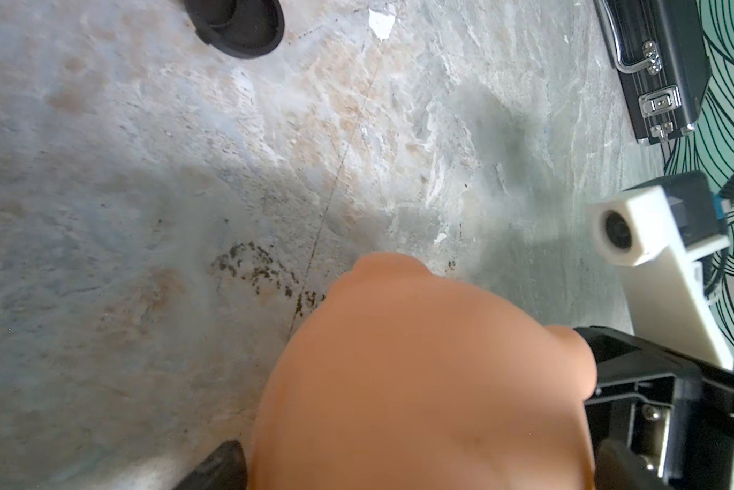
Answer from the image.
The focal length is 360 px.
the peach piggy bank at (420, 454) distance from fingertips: 2.3 cm
